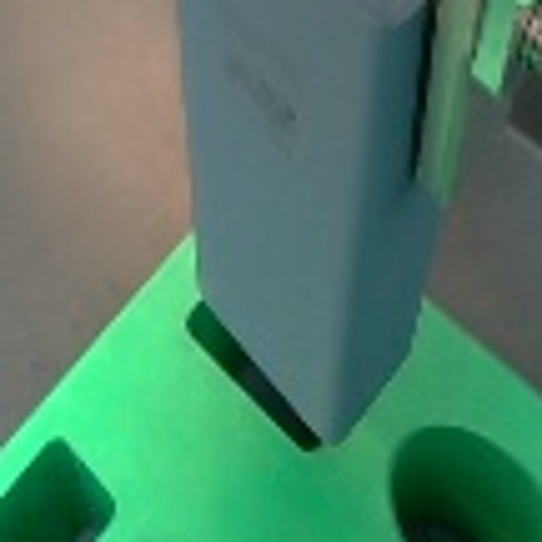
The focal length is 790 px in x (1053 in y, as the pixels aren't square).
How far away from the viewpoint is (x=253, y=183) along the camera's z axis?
154 millimetres

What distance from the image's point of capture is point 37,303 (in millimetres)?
307

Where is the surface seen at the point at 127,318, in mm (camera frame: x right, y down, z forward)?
(-44, 11, 245)

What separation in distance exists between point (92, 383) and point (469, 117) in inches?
5.81

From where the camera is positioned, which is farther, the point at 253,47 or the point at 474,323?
the point at 474,323

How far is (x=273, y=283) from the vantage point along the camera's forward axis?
0.549 ft

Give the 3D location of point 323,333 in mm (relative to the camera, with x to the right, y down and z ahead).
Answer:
(11, 9, 161)

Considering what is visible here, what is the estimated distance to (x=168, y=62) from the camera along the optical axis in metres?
0.364

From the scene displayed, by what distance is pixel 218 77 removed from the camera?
5.73 inches

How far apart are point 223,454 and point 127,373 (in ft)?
0.115

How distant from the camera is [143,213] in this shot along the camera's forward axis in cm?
32.5

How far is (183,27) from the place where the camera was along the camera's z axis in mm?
146

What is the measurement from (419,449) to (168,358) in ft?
0.254

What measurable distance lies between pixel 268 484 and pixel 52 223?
0.486ft

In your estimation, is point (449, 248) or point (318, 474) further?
point (449, 248)

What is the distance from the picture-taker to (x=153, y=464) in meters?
0.223

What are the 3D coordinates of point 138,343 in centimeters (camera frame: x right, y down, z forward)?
(-4.0, 1.6, 24.1)

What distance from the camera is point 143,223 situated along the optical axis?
32.3 centimetres

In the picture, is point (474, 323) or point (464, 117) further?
point (474, 323)

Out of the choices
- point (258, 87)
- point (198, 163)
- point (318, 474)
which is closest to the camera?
point (258, 87)

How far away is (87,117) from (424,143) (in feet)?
0.813

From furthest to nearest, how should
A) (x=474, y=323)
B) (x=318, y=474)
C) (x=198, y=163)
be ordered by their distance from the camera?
(x=474, y=323)
(x=318, y=474)
(x=198, y=163)

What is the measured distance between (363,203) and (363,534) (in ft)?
0.335
